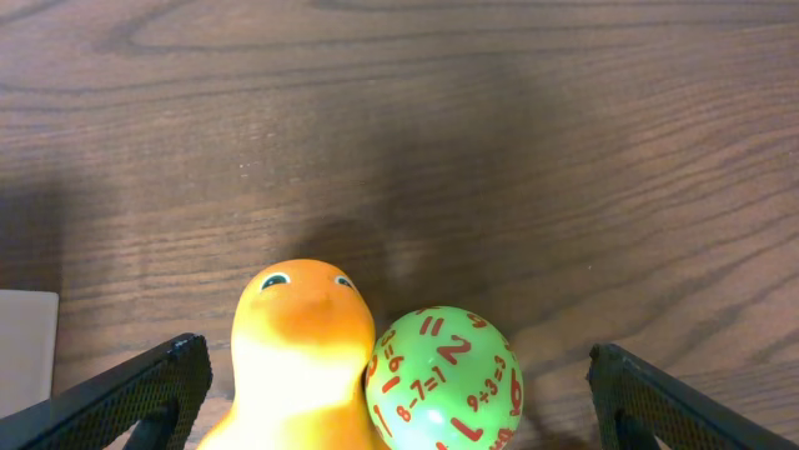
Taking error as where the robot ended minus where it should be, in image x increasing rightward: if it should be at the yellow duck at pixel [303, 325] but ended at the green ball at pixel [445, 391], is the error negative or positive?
Positive.
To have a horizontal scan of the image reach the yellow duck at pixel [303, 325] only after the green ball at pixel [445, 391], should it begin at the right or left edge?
Right.
